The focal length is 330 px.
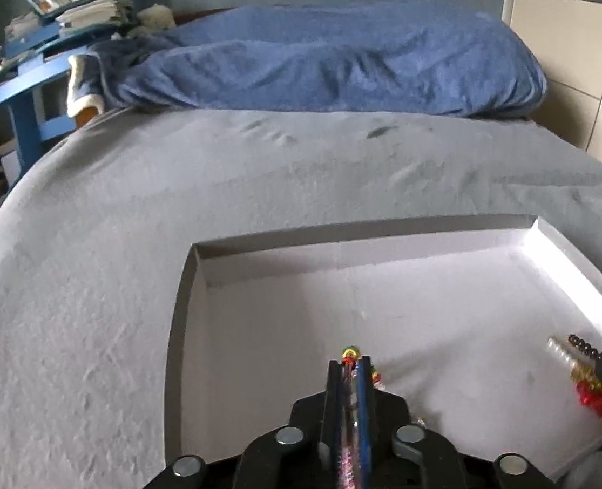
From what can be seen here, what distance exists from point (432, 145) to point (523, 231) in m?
0.31

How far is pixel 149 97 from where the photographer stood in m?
0.74

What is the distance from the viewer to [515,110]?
0.78 m

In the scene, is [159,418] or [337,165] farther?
[337,165]

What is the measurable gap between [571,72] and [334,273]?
169.8cm

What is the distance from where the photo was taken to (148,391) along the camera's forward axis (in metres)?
0.16

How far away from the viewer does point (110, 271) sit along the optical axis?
0.26m

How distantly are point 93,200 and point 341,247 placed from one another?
1.117 feet

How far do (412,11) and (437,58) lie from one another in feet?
0.93

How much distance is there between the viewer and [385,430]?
0.251 feet

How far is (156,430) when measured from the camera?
5.67 inches

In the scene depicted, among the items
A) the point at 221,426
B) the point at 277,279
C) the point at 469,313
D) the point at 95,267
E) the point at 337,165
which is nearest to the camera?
the point at 221,426

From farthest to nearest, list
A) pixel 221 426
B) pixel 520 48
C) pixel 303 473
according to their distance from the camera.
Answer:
pixel 520 48
pixel 221 426
pixel 303 473

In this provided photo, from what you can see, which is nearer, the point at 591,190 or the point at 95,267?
the point at 95,267

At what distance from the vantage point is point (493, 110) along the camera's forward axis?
2.536 ft

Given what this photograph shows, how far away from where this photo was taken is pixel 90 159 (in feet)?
1.60

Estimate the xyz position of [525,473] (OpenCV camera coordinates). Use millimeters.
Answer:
(48, 50, 48)

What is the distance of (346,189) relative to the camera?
0.37 metres

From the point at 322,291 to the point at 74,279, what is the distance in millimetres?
220

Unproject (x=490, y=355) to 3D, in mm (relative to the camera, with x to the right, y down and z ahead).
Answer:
(115, 66, 171)

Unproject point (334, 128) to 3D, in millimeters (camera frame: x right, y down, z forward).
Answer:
(55, -214, 581)

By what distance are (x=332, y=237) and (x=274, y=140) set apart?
33.8 centimetres

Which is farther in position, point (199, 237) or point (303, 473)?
point (199, 237)
